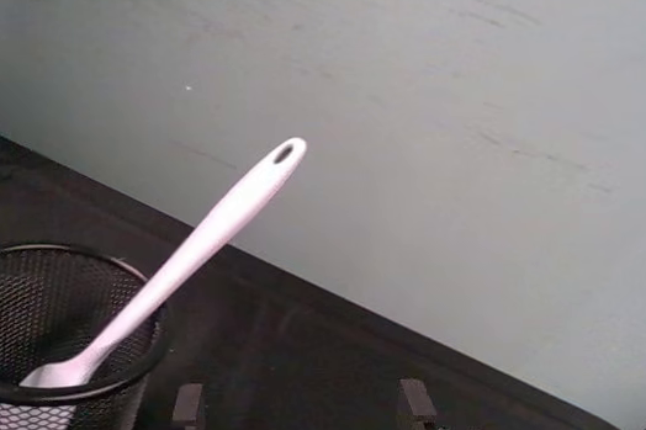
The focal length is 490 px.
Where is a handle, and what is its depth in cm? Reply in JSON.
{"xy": [257, 187], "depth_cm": 20.0}
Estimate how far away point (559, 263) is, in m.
0.67
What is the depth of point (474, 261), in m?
0.71
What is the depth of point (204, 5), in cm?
68.6
